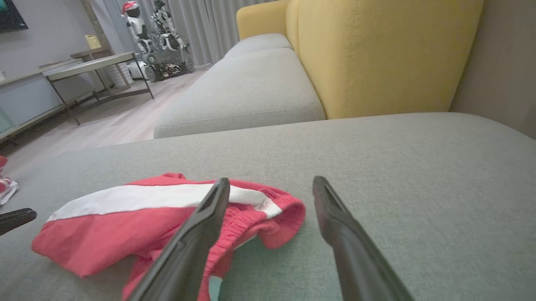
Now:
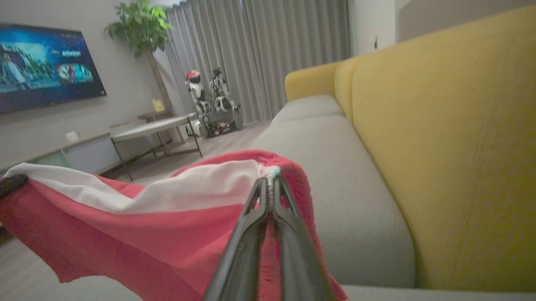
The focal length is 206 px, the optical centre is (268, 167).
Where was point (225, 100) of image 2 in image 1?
[172, 37]
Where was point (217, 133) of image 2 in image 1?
[166, 75]
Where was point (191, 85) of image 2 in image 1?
[129, 19]
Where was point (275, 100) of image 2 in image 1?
[227, 42]
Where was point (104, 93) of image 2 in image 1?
[24, 26]
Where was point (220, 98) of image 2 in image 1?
[165, 35]
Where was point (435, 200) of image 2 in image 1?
[334, 77]
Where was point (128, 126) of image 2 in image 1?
[62, 65]
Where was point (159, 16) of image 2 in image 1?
out of view
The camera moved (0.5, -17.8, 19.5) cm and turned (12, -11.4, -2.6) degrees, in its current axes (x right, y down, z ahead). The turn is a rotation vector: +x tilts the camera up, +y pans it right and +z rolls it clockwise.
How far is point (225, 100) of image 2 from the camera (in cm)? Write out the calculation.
Same point in image 1: (172, 37)
Lens distortion: small
Without the rotation = (172, 37) rotated by (-12, 11.4, 2.6) degrees = (229, 94)
Parallax in y = 94 - 100 = -6 px, too small to triangulate
Depth by eye ~ 325.5 cm
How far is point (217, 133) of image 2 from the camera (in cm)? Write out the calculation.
Same point in image 1: (166, 75)
Lens distortion: small
Without the rotation = (166, 75) rotated by (-12, 11.4, 2.6) degrees = (221, 124)
Parallax in y = 124 - 133 = -9 px, too small to triangulate
Depth by eye ~ 321.9 cm
